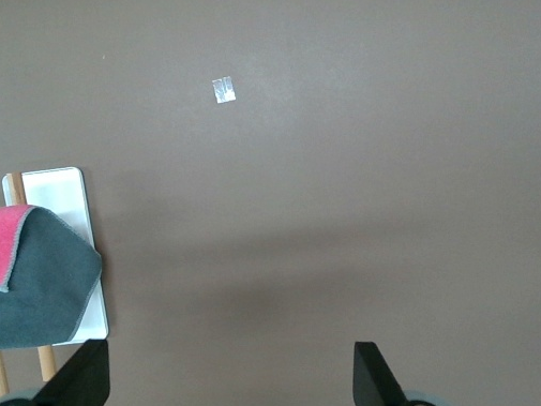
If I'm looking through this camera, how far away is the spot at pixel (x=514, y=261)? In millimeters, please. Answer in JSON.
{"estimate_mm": 560}
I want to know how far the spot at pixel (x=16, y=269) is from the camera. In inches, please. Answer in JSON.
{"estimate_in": 17.1}
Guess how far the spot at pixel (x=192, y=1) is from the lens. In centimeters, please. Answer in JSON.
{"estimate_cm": 51.8}
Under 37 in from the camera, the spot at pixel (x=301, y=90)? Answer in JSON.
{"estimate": true}
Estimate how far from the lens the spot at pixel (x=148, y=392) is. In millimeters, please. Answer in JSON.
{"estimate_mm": 585}
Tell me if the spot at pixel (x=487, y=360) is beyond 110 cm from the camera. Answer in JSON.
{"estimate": false}
